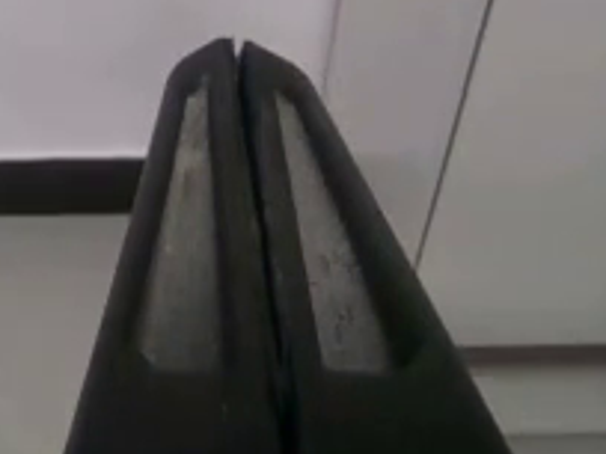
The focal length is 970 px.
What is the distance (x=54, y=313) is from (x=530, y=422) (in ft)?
1.17

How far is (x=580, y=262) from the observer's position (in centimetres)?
60.1

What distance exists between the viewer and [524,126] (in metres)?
0.51

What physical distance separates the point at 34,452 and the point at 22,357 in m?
0.07

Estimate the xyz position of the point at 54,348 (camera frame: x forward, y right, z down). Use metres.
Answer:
(0.724, -0.188, 0.091)

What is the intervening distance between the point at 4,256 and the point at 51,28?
0.20 m

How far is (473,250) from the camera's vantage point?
0.57 m

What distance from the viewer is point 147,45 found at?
701mm

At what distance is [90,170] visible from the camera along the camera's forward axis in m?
0.77

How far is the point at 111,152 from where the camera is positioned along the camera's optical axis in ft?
2.51

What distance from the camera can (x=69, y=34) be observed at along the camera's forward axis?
2.237 feet

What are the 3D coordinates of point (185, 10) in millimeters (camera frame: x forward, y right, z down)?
(686, -86, -156)

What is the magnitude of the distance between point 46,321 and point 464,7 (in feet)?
1.39

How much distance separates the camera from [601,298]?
63.3 centimetres

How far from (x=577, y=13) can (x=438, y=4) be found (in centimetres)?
7.0

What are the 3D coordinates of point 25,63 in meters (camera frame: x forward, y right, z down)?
(0.691, -0.206, -0.120)

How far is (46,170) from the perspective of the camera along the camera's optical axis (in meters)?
0.76
